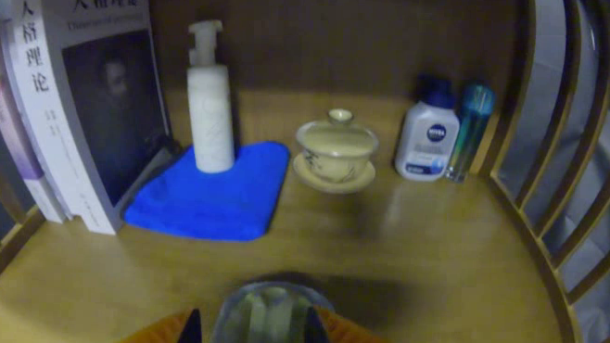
sensor-to-teal bottle at [472, 125] distance: 11.2 inches
the spot at pixel [503, 251] distance to camera: 8.9 inches
relative depth the saucer at [335, 186] wrt the folded blue cloth at [217, 201]: 1.5 inches
depth excess of the white pump bottle at [209, 107] over the wooden countertop at [448, 274]: 2.9 inches
the spot at pixel [73, 218] depth: 9.3 inches
depth reading for the spot at pixel [171, 19]: 10.1 inches
the spot at pixel [427, 184] distance from lens: 12.7 inches
depth to the spot at pixel [380, 224]: 10.3 inches
